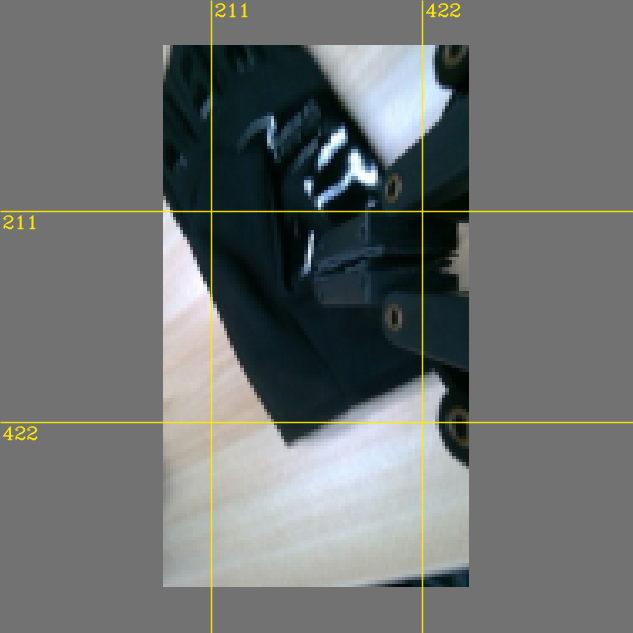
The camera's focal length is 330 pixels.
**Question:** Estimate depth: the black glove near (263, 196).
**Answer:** 13.7 centimetres.

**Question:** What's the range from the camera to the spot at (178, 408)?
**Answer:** 19.4 centimetres.

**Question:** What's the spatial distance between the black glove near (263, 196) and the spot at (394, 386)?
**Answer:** 9.4 centimetres.

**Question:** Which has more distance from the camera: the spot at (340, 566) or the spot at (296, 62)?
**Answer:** The spot at (340, 566).

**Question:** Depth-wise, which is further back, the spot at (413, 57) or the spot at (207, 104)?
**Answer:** The spot at (207, 104).

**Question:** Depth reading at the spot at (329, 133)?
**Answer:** 12.4 centimetres.

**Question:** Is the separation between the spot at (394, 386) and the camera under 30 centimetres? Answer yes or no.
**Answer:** Yes.

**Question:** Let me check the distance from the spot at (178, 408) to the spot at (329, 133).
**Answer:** 16.7 centimetres.

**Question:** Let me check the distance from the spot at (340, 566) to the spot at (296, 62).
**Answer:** 22.0 centimetres.

